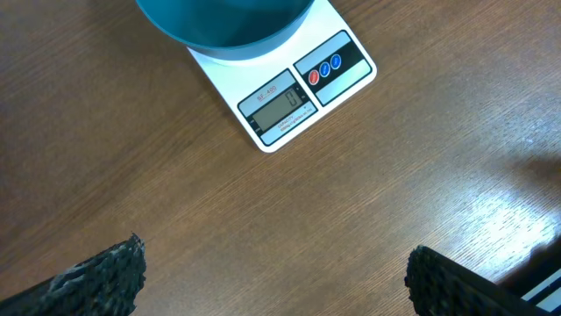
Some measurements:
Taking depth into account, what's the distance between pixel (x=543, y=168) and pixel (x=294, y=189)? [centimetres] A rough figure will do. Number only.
27
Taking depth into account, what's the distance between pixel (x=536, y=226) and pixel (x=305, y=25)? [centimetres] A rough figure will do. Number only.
32
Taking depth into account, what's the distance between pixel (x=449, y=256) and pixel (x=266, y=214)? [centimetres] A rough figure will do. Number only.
20
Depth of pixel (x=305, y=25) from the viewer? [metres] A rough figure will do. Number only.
0.30
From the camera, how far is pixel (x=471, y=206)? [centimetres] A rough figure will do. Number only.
30
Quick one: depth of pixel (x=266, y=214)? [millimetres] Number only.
309
